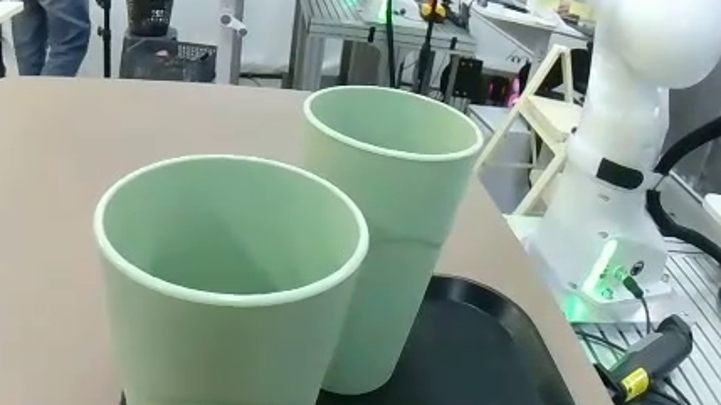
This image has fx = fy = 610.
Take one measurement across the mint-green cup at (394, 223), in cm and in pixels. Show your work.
Real size ~ 15.5 cm
Edges: (394, 91), (394, 368)
Size in pixels = 368 - 91 = 277 px
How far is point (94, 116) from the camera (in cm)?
64.3
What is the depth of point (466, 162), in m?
0.259
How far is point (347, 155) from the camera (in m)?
0.253
